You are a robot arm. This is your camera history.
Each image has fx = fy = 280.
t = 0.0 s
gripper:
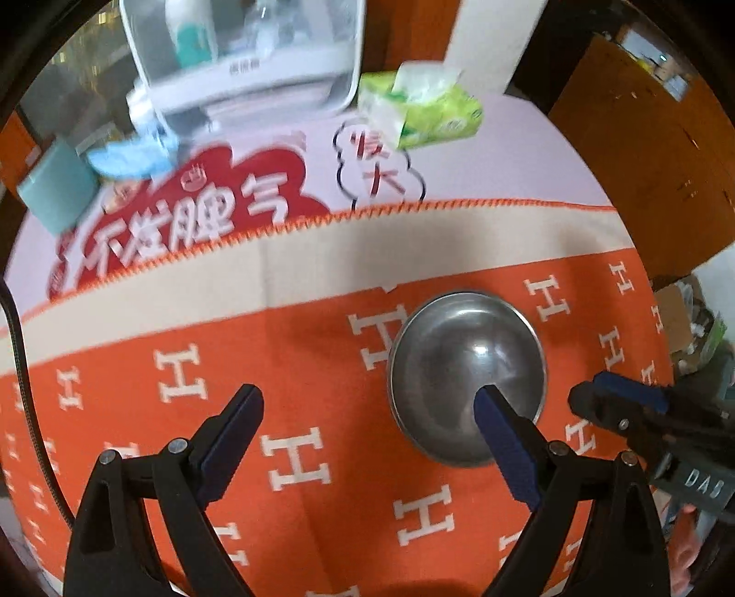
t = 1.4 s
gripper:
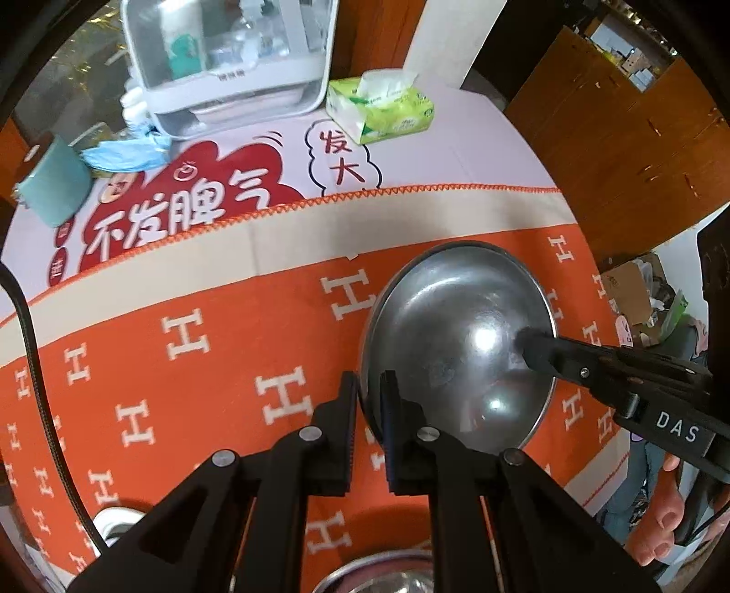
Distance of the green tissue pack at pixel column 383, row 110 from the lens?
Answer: It's roughly 29.8 centimeters from the lens.
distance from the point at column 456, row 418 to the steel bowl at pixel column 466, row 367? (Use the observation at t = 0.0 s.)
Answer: Around 3.7 centimeters, point to point.
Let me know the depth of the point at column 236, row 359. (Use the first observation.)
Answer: Its depth is about 20.1 centimeters.
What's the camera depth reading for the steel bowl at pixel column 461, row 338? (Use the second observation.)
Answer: That's 14.0 centimeters.
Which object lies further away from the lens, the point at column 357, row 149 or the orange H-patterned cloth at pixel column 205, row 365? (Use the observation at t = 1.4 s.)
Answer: The farther one is the point at column 357, row 149.
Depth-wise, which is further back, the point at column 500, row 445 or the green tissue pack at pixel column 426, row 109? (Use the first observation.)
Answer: It would be the green tissue pack at pixel column 426, row 109.
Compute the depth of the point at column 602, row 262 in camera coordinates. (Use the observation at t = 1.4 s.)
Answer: It's 121.9 centimeters away.
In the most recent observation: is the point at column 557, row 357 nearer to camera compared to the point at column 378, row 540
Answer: yes
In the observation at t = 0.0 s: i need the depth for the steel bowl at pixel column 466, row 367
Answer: Its depth is about 18.3 centimeters.
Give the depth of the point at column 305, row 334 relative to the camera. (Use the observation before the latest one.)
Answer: 21.3 centimeters from the camera.
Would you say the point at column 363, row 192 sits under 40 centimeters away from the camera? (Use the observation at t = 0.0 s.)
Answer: yes
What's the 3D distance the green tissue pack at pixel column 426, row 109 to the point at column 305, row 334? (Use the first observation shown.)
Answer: The distance is about 26.4 centimeters.
